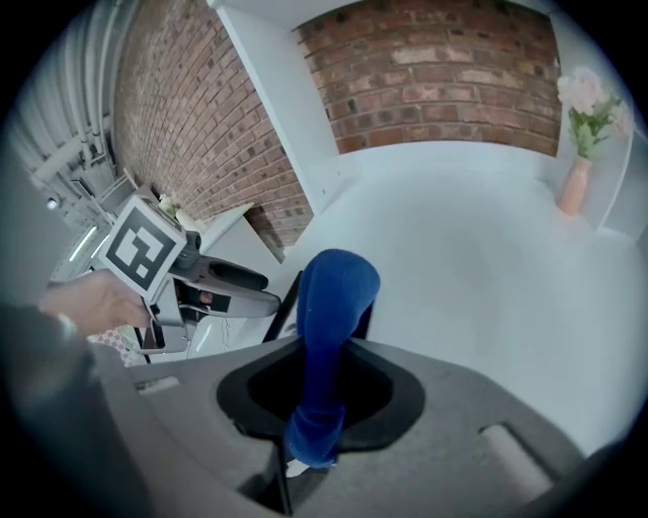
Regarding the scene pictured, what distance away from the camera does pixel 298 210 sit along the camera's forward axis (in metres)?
0.772

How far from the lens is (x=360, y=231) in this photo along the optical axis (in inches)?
10.29

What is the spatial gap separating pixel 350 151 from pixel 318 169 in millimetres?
239

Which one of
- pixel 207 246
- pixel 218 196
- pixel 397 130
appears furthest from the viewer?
pixel 218 196

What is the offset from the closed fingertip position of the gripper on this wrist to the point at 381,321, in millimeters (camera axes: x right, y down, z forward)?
(67, 14, 46)

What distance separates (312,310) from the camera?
10.2 centimetres

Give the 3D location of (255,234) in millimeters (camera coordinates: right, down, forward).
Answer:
(-402, -142, 834)

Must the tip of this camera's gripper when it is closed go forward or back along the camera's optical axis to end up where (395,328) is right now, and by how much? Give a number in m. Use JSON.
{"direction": "forward", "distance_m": 0.036}

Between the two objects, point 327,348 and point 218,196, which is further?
point 218,196

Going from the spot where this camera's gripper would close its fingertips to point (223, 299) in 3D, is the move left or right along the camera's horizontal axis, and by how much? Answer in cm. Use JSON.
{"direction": "left", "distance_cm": 9.1}

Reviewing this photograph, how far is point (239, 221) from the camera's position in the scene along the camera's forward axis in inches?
28.96

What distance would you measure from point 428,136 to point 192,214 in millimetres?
1888

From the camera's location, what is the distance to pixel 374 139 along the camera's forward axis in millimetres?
406

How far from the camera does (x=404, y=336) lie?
0.134 m

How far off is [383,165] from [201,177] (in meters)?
1.120

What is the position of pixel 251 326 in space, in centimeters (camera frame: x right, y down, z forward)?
(-10.6, 9.8, 19.8)

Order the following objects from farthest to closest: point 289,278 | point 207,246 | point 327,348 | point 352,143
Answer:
point 207,246
point 352,143
point 289,278
point 327,348

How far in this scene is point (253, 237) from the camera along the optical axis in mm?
823

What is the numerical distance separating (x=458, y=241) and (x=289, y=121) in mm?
353

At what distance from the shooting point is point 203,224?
3.070 ft

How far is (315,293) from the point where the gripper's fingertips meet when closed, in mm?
28

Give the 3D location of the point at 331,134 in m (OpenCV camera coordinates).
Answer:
(0.019, -0.367, 0.376)

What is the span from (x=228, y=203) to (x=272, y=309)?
3.475 feet

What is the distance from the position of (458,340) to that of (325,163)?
42.7cm

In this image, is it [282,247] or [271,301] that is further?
[282,247]

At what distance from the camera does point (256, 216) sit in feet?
2.999

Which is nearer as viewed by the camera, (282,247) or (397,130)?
(397,130)
